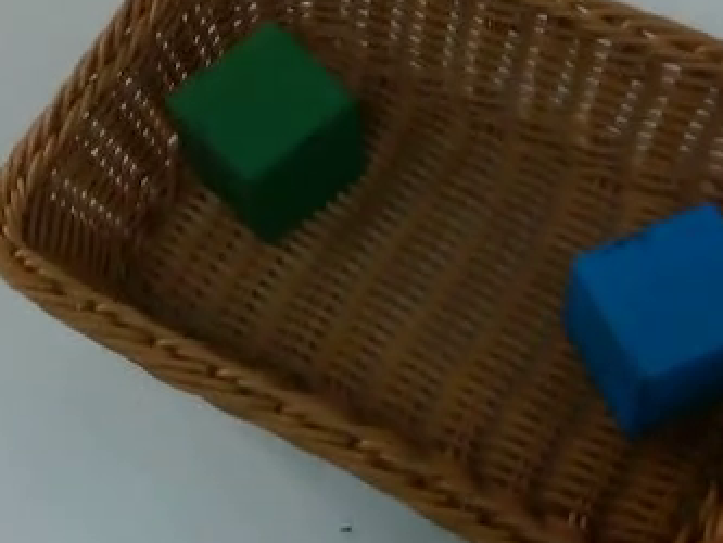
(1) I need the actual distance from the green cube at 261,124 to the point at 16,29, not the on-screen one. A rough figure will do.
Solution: 17 cm.
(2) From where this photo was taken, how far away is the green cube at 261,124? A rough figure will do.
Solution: 47 cm.
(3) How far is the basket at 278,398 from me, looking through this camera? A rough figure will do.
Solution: 42 cm.
